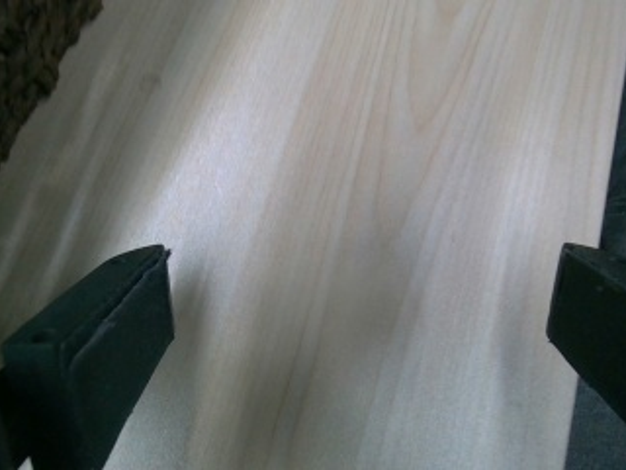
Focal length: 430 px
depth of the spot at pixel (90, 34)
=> 119 mm or so.
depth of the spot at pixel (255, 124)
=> 124 mm or so.
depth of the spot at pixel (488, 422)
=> 122 mm or so.
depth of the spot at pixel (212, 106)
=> 122 mm or so.
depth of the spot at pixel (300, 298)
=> 118 mm or so.
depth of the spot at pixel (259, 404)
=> 112 mm or so.
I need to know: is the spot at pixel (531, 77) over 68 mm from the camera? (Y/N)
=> Y.
